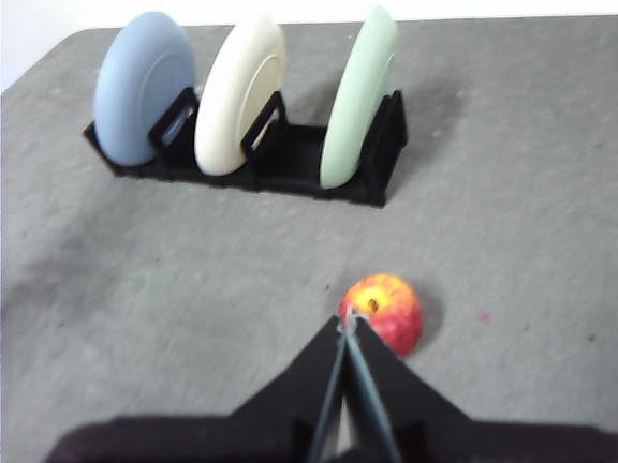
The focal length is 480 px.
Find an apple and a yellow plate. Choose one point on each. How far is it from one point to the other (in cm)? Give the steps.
Apple: pixel (383, 311), depth ≈ 40.2 cm
Yellow plate: pixel (241, 92), depth ≈ 50.1 cm
Offset across the image ≈ 25.3 cm
Depth offset = 50.1 − 40.2 = 9.9 cm
Distance = √(offset across the image² + depth offset²) = √(25.3² + 9.9²) = 27.2 cm
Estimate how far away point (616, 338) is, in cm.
41.3
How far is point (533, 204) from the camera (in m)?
0.517
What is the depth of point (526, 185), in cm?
53.4
